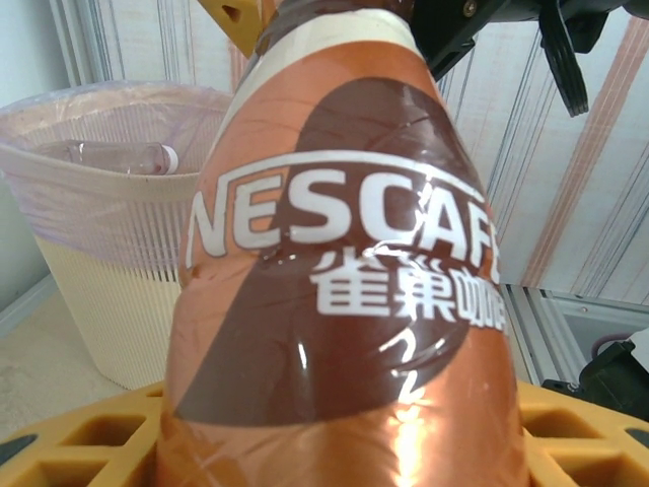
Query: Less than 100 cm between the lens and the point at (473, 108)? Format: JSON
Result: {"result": true}
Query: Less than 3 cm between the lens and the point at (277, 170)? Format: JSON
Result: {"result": false}
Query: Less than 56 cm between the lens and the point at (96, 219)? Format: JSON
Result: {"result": true}
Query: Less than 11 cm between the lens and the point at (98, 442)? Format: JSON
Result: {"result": true}
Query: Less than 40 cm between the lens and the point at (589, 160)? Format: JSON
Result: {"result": false}
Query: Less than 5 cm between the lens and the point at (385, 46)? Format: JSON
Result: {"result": false}
